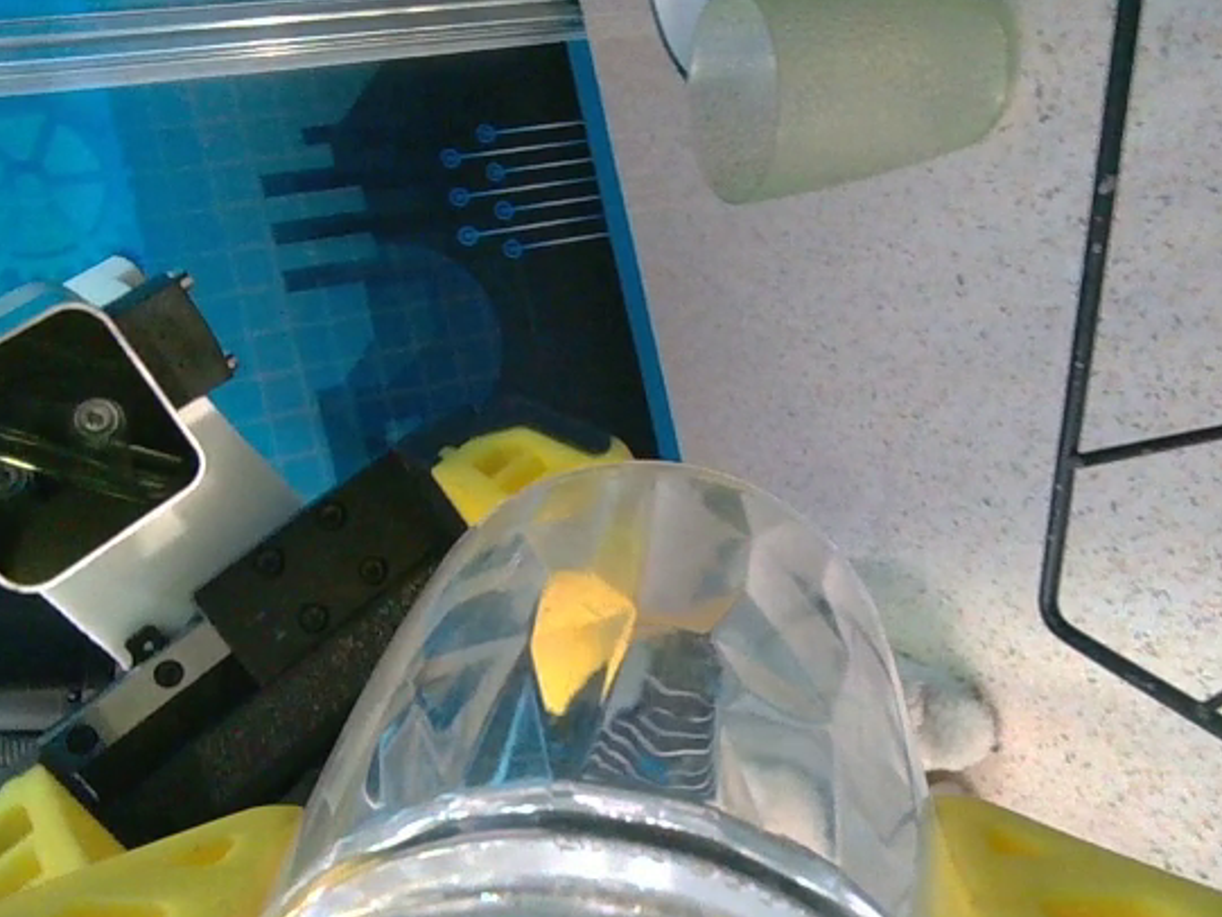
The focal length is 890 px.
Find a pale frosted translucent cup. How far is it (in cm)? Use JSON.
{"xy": [821, 82], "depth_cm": 31.5}
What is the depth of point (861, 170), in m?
0.352
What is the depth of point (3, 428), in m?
0.148
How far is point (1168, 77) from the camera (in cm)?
29.2
